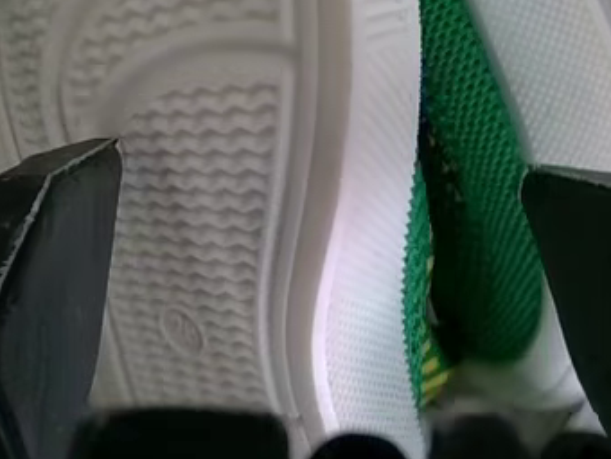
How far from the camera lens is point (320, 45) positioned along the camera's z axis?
0.278ft

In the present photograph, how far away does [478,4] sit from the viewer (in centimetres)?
11.0

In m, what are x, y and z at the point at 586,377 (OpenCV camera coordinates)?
(0.035, 0.018, 0.091)

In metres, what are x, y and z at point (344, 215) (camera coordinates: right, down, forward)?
(0.005, -0.002, 0.095)

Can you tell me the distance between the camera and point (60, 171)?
8.2 cm

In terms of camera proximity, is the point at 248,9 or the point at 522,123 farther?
the point at 522,123

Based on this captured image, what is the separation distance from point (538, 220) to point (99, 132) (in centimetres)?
6.4

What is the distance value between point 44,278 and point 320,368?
0.050m

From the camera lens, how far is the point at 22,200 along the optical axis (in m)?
0.074

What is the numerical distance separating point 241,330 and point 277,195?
2.4cm

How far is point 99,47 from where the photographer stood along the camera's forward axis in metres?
0.095

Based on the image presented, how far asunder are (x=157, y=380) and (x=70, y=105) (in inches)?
1.87

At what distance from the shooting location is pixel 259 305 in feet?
0.339

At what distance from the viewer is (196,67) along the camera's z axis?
0.295 feet

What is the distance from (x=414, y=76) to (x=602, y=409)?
46mm

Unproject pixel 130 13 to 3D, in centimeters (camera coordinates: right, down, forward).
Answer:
(-2.3, -2.9, 9.2)

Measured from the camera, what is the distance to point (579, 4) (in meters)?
0.109

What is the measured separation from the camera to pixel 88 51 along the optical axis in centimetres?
9.6
